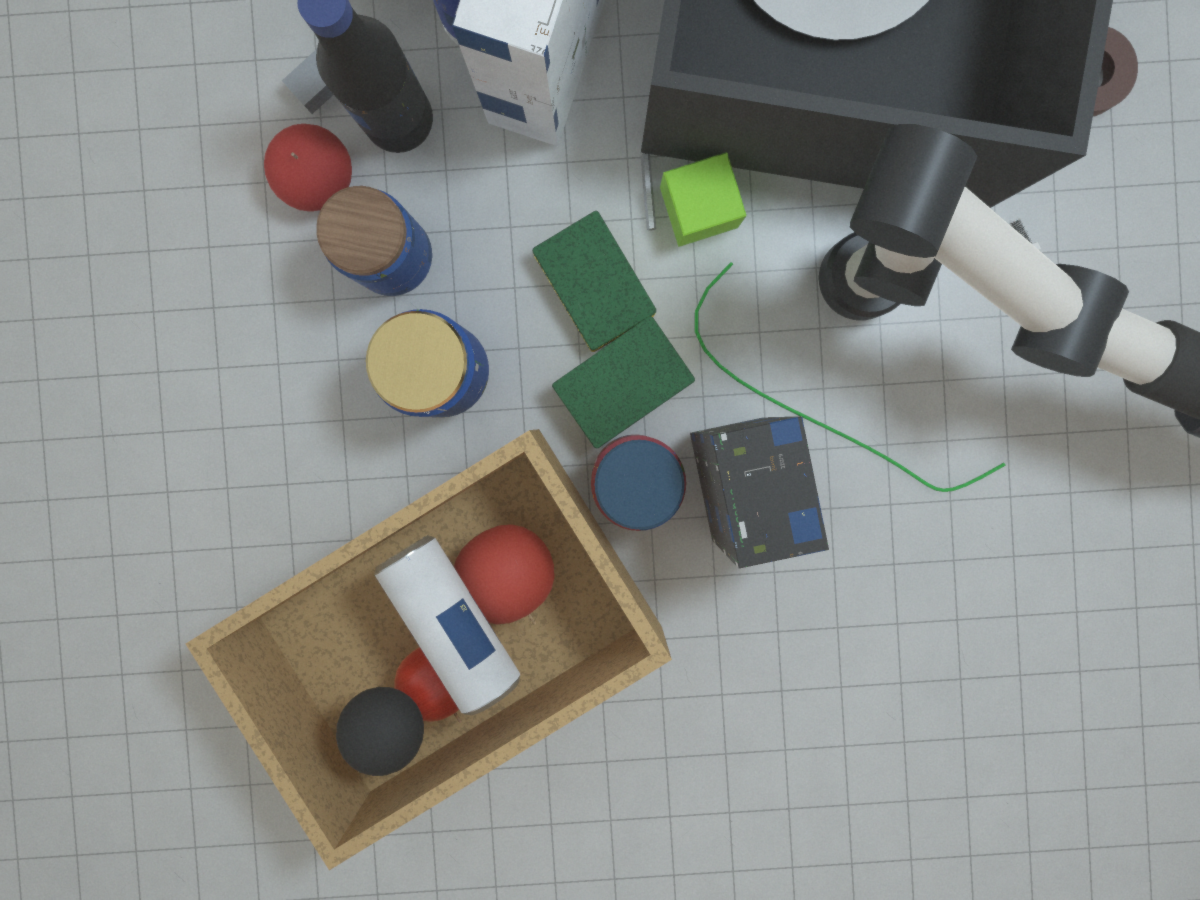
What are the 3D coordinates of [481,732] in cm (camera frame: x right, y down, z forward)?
(-9.8, 23.3, 82.1)

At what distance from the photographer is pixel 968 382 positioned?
85.0cm

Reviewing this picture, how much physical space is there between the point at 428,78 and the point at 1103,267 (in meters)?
0.60

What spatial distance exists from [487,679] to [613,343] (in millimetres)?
283

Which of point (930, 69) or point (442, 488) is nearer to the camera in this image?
point (442, 488)

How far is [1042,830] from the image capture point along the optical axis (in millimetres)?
861

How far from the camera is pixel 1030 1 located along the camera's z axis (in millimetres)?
796

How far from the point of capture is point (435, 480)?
2.798ft

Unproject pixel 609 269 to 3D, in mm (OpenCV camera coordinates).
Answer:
(8, -149, 820)

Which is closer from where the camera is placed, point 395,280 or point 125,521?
point 395,280

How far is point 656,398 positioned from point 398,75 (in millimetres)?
312

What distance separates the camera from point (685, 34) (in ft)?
2.75

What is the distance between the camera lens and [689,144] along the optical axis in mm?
799

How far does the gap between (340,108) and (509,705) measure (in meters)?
0.53

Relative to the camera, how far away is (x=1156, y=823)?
33.90 inches

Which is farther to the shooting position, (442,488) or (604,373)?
(604,373)

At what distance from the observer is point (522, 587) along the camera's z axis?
0.77 metres
